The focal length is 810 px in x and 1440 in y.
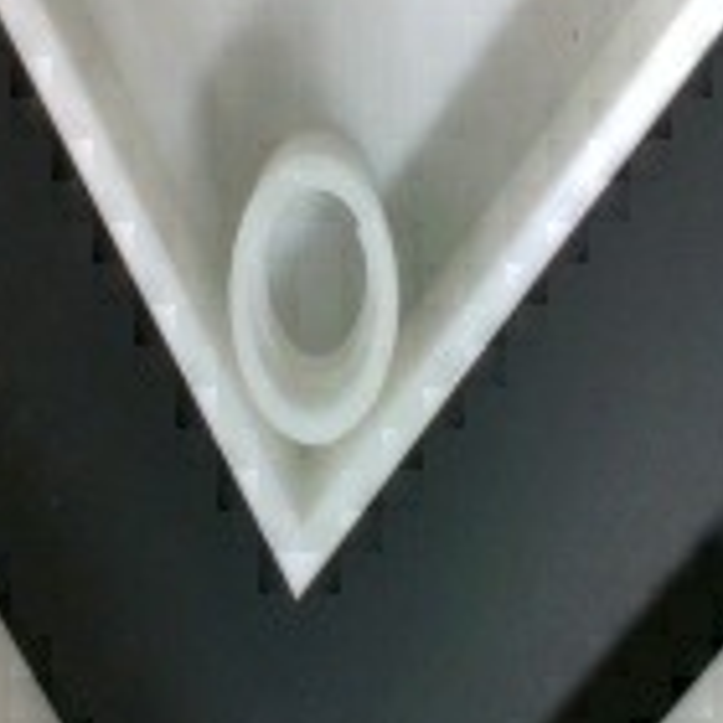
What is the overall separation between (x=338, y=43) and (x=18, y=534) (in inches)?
3.84

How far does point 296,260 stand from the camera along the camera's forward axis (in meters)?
0.18

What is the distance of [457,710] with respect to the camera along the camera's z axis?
202mm

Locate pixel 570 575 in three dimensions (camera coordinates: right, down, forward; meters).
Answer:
(0.051, 0.029, 0.199)

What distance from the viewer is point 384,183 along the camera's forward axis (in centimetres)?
18.3

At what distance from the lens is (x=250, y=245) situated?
159 millimetres

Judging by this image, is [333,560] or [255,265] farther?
[333,560]

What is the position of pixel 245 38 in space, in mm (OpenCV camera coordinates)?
(-25, -39, 176)

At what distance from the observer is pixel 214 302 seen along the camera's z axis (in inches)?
7.01

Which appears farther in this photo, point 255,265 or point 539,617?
point 539,617

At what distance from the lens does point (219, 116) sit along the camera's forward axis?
178 millimetres

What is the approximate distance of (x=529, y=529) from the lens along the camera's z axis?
19.6 centimetres

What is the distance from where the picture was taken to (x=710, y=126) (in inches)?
7.30

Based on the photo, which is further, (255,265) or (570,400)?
(570,400)

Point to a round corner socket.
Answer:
(312, 286)

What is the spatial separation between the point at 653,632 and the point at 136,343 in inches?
5.14

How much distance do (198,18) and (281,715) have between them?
0.10 metres

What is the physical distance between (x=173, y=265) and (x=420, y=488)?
68 mm
